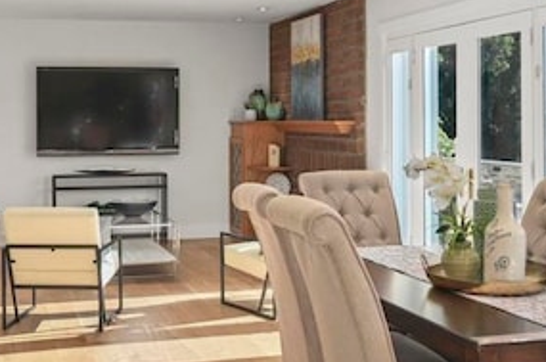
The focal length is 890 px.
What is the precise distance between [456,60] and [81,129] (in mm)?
4352

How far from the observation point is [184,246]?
901cm

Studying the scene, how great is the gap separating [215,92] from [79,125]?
1565mm

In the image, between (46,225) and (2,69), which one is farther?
(2,69)

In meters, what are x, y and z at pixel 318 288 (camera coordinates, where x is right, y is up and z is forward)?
(0.13, -0.32, 2.67)

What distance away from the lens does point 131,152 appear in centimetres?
936

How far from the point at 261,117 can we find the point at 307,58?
1.05 m

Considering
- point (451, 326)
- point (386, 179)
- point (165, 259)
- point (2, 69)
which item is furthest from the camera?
point (2, 69)

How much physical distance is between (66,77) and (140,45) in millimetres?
904

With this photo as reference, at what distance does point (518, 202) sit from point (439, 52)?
4.60ft

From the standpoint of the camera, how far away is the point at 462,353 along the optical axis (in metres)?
2.35

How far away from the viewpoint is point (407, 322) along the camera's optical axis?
2.68m

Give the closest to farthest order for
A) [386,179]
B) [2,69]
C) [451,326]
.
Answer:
1. [451,326]
2. [386,179]
3. [2,69]

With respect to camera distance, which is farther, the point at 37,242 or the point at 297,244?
the point at 37,242

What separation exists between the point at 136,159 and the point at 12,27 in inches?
75.6

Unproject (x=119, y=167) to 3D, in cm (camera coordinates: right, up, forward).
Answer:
(-165, 14, 944)

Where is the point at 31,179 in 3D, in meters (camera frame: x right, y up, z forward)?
(-2.53, 0.02, 9.10)

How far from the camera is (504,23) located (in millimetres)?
5690

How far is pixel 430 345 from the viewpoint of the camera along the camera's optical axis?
2.59 m

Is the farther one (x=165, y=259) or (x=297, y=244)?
(x=165, y=259)

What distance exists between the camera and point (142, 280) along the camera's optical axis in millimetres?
7007

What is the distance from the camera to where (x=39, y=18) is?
890cm

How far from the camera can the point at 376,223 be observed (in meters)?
4.12
